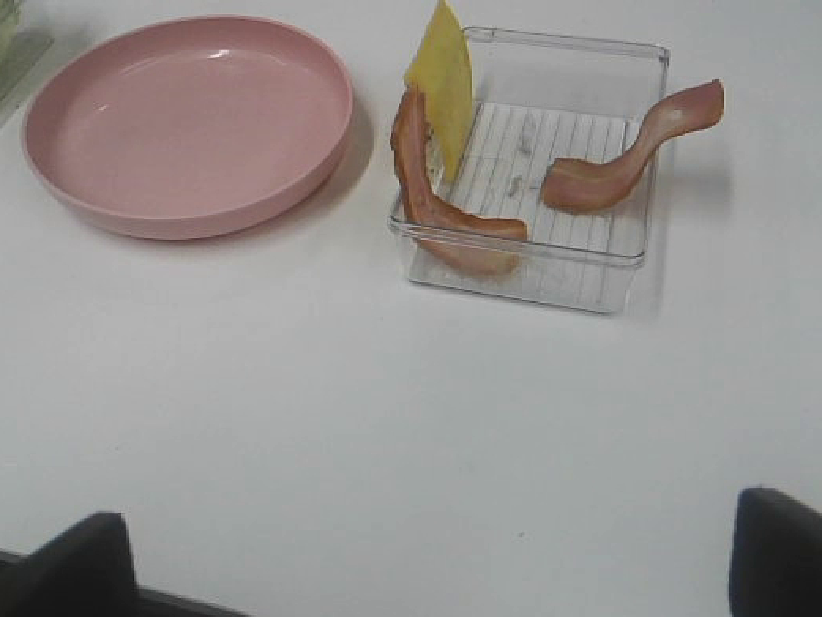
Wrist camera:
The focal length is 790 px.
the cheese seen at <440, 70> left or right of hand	Right.
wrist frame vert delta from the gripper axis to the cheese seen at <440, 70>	Up: 6 centimetres.
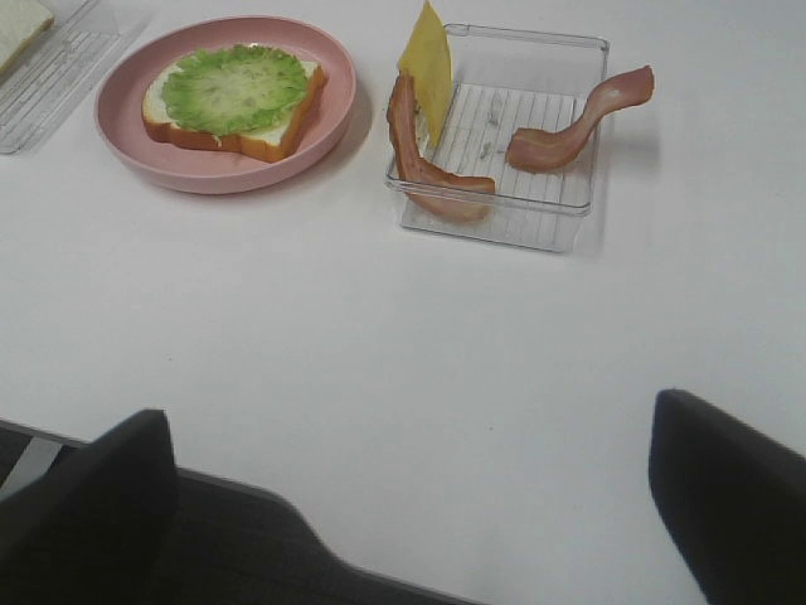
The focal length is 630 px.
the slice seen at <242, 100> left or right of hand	Left.
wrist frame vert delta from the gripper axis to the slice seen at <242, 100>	Up: 3 centimetres.
